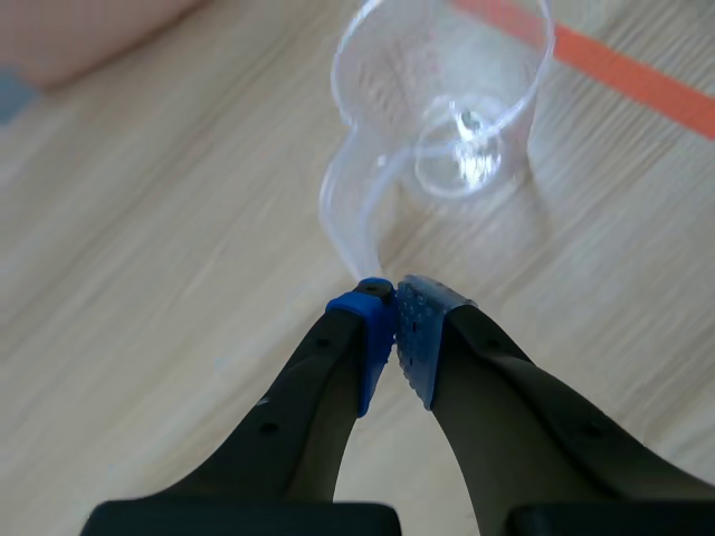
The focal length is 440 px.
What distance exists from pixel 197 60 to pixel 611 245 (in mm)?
345

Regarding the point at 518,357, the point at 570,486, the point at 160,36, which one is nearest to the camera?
the point at 570,486

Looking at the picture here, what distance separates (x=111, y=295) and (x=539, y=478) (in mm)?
331

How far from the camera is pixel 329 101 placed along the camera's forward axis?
1.010ft

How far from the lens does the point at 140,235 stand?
32.9 centimetres

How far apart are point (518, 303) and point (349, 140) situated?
0.151 m

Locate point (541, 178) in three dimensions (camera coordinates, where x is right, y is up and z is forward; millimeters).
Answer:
(99, 54, 241)

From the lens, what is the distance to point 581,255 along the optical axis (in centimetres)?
22.2

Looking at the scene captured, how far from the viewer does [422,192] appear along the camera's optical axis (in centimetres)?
26.1

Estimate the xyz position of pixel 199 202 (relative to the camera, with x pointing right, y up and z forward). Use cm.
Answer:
(-11.7, 5.4, 31.9)

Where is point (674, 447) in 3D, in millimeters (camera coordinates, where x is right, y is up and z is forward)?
(135, -73, 187)

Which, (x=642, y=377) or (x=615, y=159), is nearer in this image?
(x=642, y=377)

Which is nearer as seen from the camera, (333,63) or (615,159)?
(615,159)

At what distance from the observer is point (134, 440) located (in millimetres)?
277

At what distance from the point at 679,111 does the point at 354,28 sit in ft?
0.704

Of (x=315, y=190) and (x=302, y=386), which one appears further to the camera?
(x=315, y=190)

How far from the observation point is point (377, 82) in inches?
11.76

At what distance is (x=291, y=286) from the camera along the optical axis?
0.273 m

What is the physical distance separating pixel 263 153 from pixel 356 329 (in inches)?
9.90

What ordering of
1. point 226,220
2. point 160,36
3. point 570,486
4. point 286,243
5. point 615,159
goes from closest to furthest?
point 570,486 < point 615,159 < point 286,243 < point 226,220 < point 160,36

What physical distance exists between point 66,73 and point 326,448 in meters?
0.470

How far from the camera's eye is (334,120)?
300mm

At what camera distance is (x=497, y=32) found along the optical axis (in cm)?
27.8
